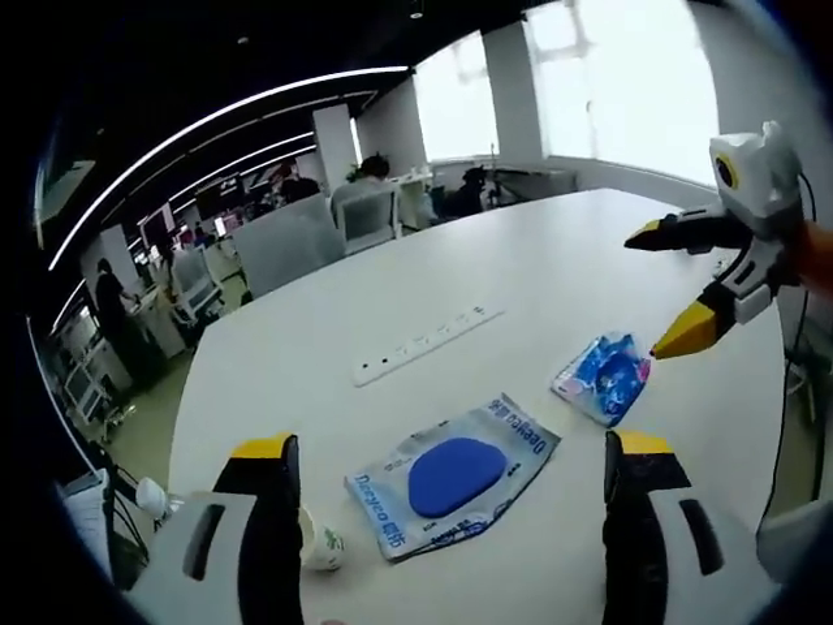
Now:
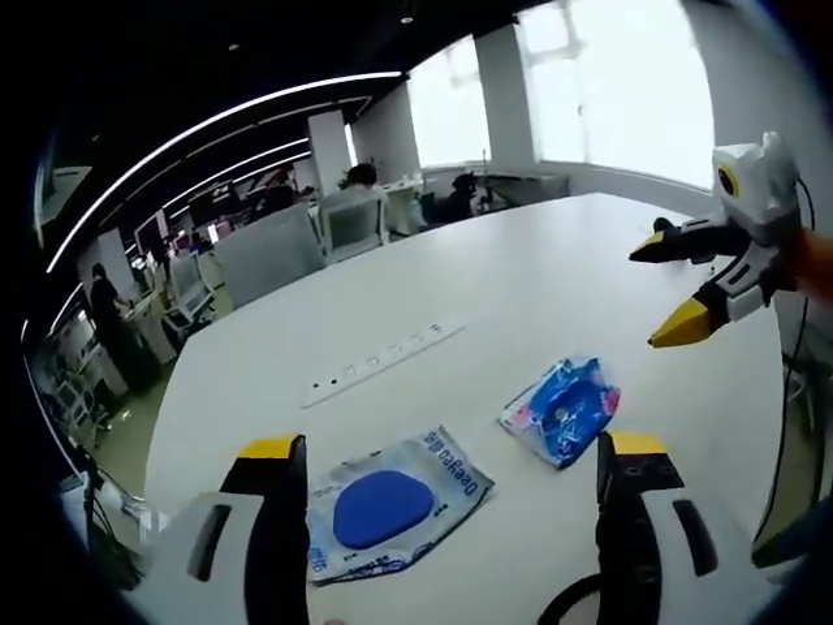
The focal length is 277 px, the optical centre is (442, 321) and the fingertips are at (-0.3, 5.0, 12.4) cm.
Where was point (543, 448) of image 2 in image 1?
[596, 409]
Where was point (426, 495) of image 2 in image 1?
[498, 457]
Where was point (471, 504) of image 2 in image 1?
[542, 460]
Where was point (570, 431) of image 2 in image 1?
[615, 395]
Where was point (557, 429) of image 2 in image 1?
[604, 393]
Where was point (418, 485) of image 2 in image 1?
[490, 448]
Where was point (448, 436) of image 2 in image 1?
[512, 403]
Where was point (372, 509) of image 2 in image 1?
[447, 476]
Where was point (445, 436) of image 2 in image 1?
[509, 403]
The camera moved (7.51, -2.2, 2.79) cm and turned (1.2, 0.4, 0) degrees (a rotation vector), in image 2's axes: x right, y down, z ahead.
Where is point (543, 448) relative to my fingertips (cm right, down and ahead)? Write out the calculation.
In image 1: (596, 409)
Lens distortion: too large to triangulate
Depth ~ 25.5 cm
Right of the camera ~ 10.6 cm
Down from the camera ~ 13.4 cm
From the fingertips = (right, down, depth) - fingertips = (10.6, 13.4, 25.5) - (-0.3, 5.0, 12.4) = (10.9, 8.4, 13.1) cm
Would the fingertips close on that exact spot? no
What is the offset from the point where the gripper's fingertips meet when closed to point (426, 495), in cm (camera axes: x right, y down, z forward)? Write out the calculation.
In image 1: (498, 457)
Lens distortion: too large to triangulate
Depth ~ 23.6 cm
Right of the camera ~ -1.6 cm
Down from the camera ~ 17.4 cm
From the fingertips = (right, down, depth) - fingertips = (-1.6, 17.4, 23.6) - (-0.3, 5.0, 12.4) = (-1.3, 12.4, 11.2) cm
Would the fingertips close on that exact spot? no
